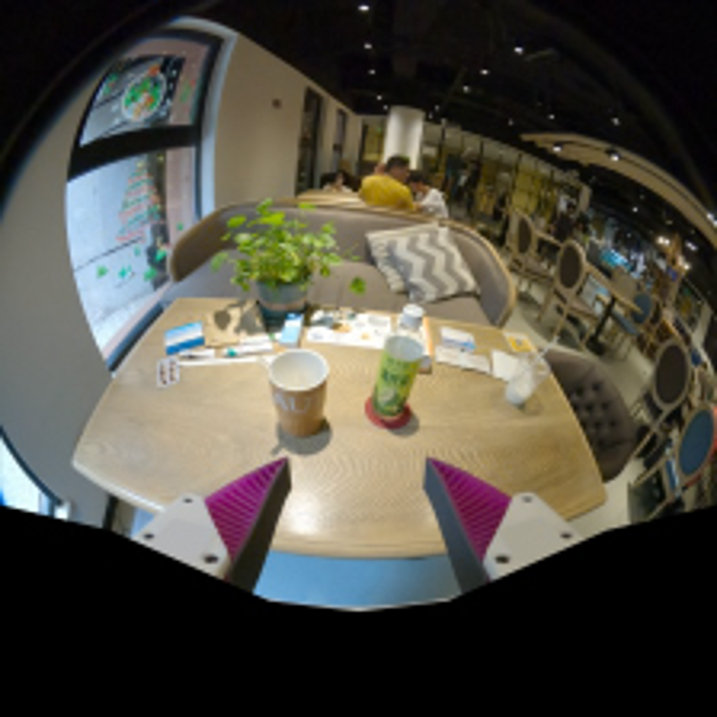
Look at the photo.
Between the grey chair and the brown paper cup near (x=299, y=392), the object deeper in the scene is the grey chair.
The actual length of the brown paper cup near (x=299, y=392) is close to 143 millimetres.
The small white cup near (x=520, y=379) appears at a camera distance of 541 millimetres.
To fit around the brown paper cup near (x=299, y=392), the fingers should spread 73 millimetres.
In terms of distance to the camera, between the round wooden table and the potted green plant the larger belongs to the potted green plant.
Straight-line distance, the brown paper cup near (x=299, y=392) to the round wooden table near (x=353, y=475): 164 millimetres.
